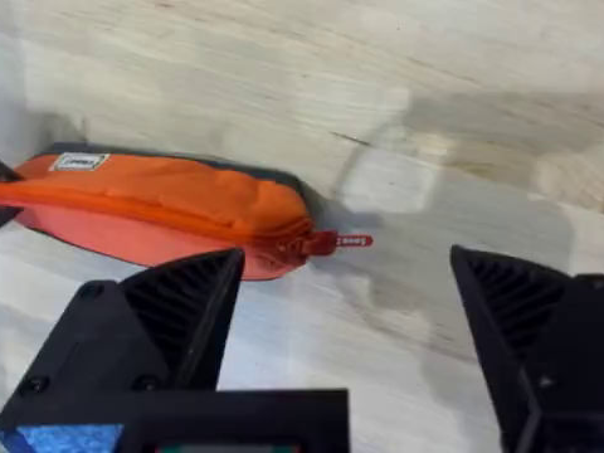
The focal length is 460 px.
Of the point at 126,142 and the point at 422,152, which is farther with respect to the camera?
the point at 126,142

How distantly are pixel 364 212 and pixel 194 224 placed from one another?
0.414 feet

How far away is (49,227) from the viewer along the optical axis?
318 mm

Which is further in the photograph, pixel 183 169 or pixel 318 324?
pixel 318 324

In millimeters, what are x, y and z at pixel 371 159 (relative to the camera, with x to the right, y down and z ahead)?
(52, -50, 336)

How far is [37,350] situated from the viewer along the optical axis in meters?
0.433

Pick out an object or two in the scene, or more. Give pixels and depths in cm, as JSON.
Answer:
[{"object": "bag", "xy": [160, 215], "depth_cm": 28.6}]

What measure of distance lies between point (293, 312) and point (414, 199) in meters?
0.131

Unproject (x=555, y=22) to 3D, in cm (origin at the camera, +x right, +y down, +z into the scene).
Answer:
(17.0, -13.7, 29.3)

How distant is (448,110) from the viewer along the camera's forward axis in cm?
31.8

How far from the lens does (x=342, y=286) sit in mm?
356

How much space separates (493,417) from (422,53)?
277mm

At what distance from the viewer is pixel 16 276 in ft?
1.400

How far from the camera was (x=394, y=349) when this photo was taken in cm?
35.4

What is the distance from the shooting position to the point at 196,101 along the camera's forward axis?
14.26 inches

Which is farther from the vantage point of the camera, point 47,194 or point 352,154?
point 352,154

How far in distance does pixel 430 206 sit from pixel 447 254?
0.038 meters

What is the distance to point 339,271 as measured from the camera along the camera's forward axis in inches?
13.98
